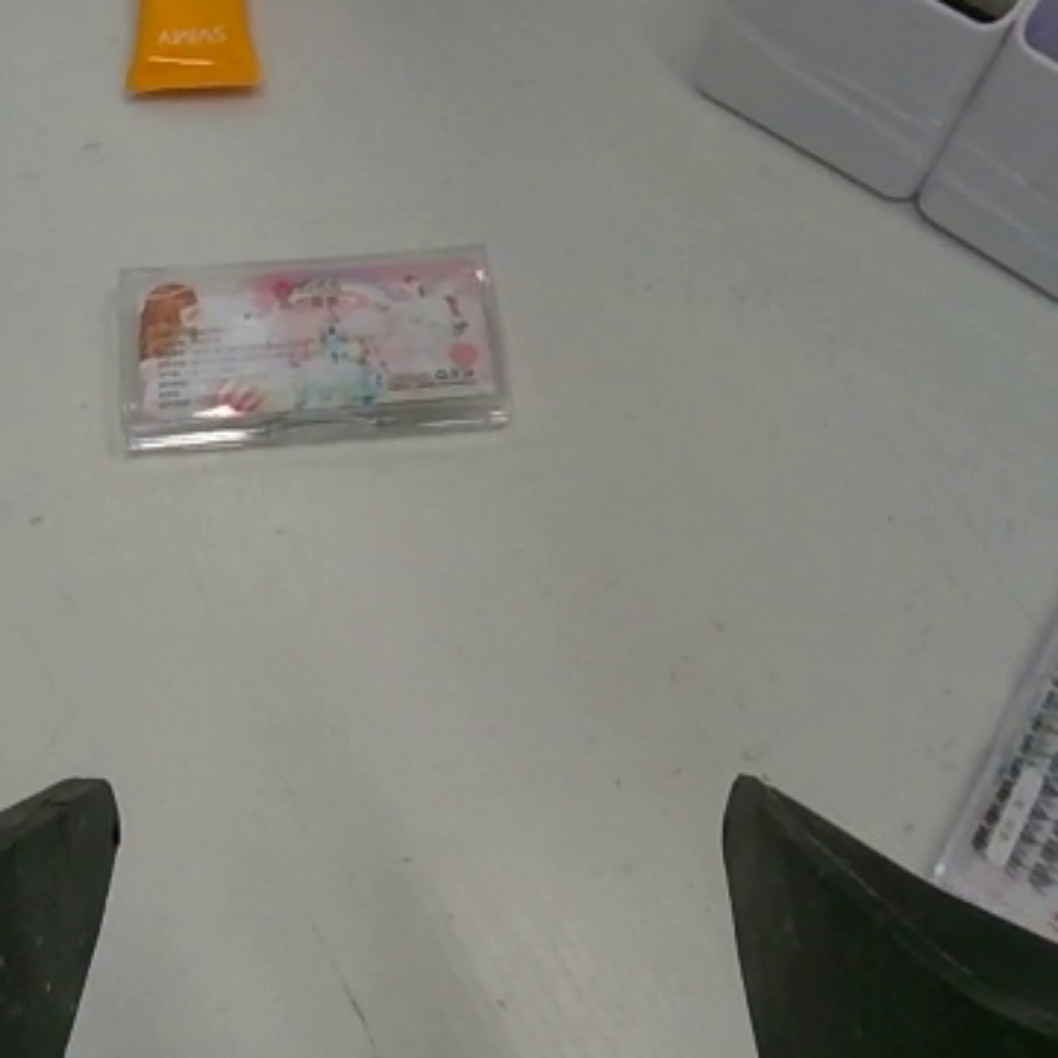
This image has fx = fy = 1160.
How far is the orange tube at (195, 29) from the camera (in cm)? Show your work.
True span ≈ 3.7 cm
Opposite edges: (139, 29), (248, 29)
Apparent span = 248 − 139 = 109 px
Distance from the camera = focal length × true span / apparent span = 1160 × 3.7 / 109 = 39.4 cm
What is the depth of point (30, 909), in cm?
12.4
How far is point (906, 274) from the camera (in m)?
0.388
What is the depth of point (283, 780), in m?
0.316
